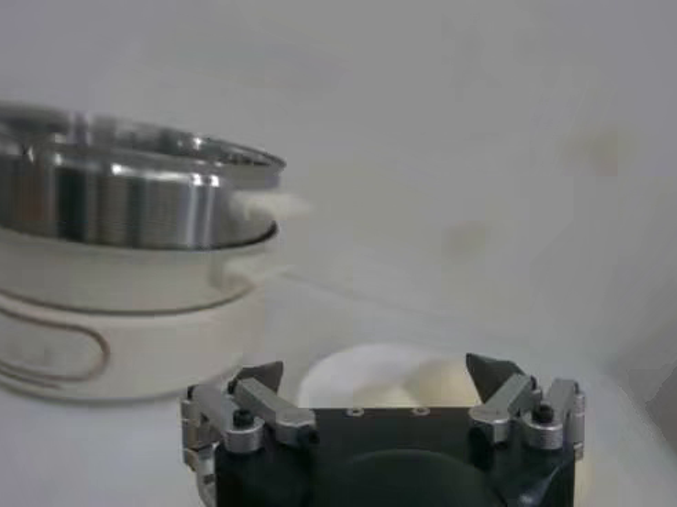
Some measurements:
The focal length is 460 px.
From where the picture was taken, point (502, 218) is about 68 centimetres away.
From the lens, point (404, 214) is about 71 centimetres away.
The distance between the lens and point (579, 80) is 62 centimetres.
Point (472, 102) sits 67 centimetres from the camera.
The range from the camera to point (350, 218) is 74 centimetres.
By my estimate, point (645, 416) is 63 centimetres from the camera.
The distance between the lens and point (411, 219) is 71 centimetres.
